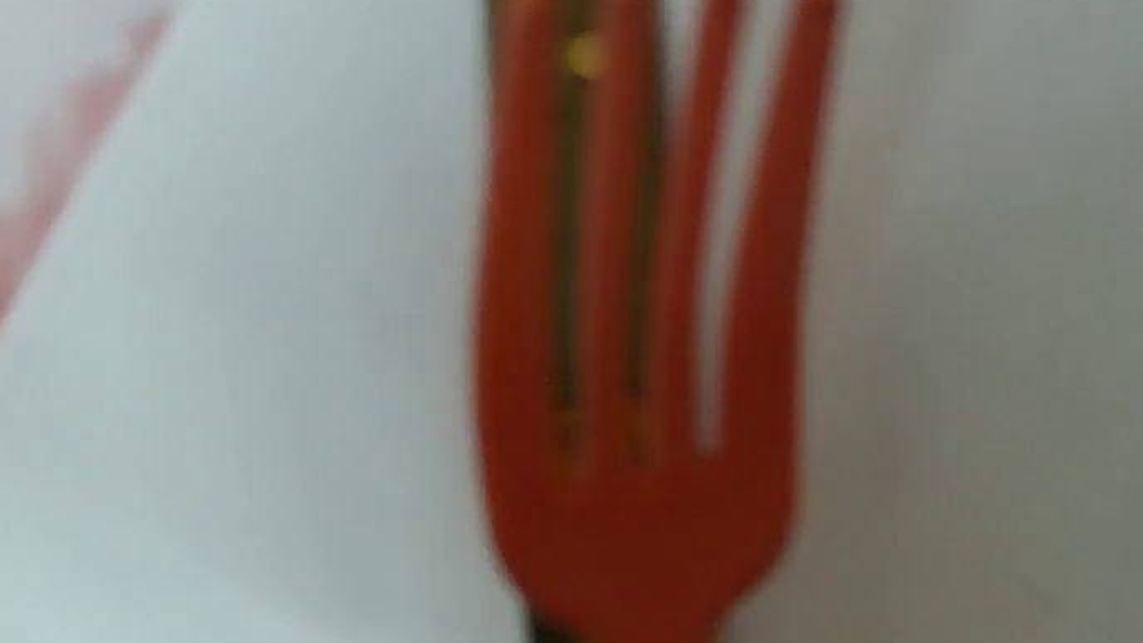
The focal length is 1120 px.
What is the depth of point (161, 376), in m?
0.115
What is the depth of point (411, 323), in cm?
9.8
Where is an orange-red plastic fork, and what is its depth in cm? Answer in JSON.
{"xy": [637, 532], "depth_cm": 8.1}
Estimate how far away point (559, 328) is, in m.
0.081
